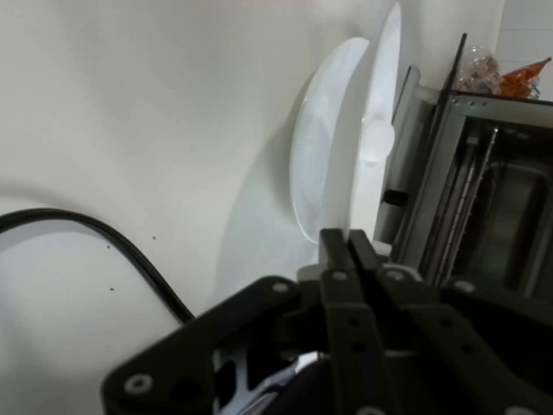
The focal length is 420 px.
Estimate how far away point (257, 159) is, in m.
0.283
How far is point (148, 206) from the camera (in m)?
0.219
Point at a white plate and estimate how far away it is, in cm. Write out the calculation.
Position in the image: (318, 108)
Edge pixels: (297, 221), (341, 44)
Apparent size = √((341 − 297)² + (221 − 44)²) = 182 px
True size ≈ 13.2 cm
Depth = focal length × true size ÷ apparent size = 420 × 13.2 ÷ 182 = 30.5 cm
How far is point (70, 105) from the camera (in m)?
0.174
